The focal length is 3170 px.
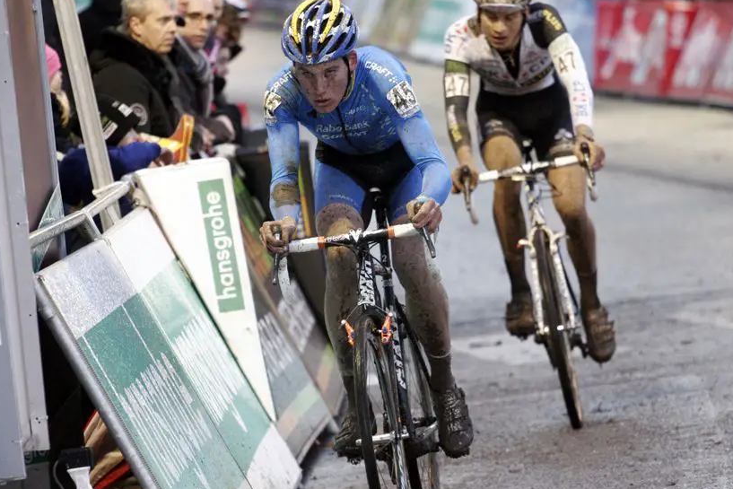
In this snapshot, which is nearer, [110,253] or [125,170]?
[110,253]

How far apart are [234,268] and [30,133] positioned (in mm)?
3736

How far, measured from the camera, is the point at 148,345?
1234 cm

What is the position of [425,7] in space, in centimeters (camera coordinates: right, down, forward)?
(114, -457, 6110)

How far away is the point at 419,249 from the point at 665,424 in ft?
11.7

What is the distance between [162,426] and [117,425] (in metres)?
0.85

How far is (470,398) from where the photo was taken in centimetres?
1837

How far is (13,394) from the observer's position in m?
10.4

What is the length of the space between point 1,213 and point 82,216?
1846mm

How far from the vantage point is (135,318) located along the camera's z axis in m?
12.3

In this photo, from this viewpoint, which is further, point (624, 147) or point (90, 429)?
point (624, 147)

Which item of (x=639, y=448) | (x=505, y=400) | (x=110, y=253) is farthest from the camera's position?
(x=505, y=400)

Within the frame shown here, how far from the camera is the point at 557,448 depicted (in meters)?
15.7

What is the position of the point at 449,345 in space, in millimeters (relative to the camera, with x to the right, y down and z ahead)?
(354, 430, 13434)

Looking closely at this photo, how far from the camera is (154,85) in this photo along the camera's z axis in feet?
59.2

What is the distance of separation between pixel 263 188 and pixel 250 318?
4018 mm

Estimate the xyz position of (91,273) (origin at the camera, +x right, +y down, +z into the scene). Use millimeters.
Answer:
(-1017, 106, 11697)

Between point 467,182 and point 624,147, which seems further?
point 624,147

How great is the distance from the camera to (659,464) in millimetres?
14594

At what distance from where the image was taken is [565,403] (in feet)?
54.4

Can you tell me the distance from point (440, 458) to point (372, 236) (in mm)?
3828

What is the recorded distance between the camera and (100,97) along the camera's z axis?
1697 centimetres

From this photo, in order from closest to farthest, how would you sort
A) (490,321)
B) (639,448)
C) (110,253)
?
(110,253)
(639,448)
(490,321)
